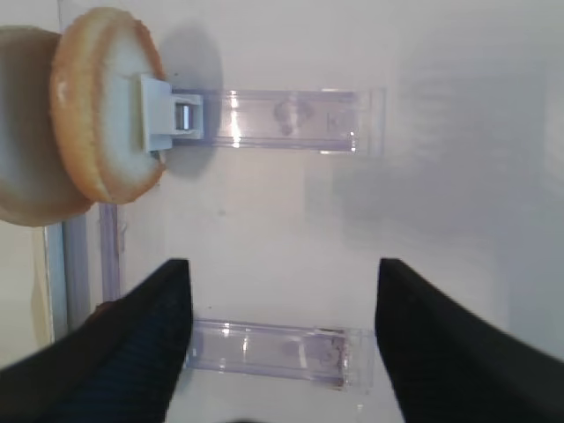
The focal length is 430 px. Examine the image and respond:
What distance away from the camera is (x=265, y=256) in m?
0.272

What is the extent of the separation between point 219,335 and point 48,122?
0.166 m

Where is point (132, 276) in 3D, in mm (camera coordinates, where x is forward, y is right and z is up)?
(288, -101, -52)

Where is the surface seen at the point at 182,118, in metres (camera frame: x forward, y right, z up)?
(0.237, -0.056, 0.044)

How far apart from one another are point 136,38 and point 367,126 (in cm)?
13.1

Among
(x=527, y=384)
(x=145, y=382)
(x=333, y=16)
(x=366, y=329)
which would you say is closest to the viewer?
(x=527, y=384)

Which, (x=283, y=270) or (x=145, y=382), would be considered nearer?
(x=145, y=382)

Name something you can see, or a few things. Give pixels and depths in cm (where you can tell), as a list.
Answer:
- clear rack [272, 352]
- bun halves [106, 115]: 18.4 cm

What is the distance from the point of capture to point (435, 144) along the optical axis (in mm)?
247

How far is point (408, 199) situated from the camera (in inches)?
10.01

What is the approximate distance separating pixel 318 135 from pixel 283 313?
116 millimetres

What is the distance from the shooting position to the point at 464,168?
247 mm

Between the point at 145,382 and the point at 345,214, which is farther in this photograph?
the point at 345,214

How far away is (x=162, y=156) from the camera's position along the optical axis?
0.823 ft

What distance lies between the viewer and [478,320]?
0.086 meters

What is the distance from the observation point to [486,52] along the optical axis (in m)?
0.235

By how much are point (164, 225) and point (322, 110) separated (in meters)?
0.124

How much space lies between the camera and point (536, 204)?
0.245 metres
